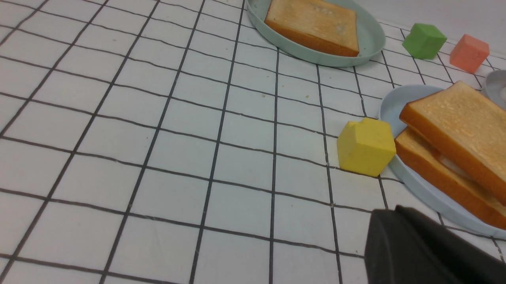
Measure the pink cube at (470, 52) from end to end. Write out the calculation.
Real span ≈ 4.6 cm
Opposite edges: (462, 69), (477, 39)
Apparent span = √((477 - 462)² + (69 - 39)²) = 34 px
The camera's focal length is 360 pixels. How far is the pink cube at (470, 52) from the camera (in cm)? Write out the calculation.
Distance = focal length × real span / apparent span = 360 × 4.6 / 34 = 48.7 cm
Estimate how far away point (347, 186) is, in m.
0.309
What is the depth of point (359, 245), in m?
0.269
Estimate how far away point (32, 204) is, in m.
0.221
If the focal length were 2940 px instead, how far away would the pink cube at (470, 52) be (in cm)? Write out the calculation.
Distance = focal length × real span / apparent span = 2940 × 4.6 / 34 = 397.8 cm
